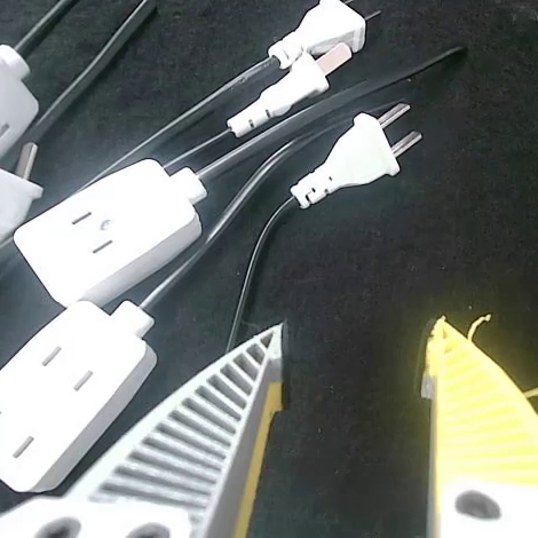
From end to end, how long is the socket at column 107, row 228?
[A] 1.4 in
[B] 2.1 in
[B]
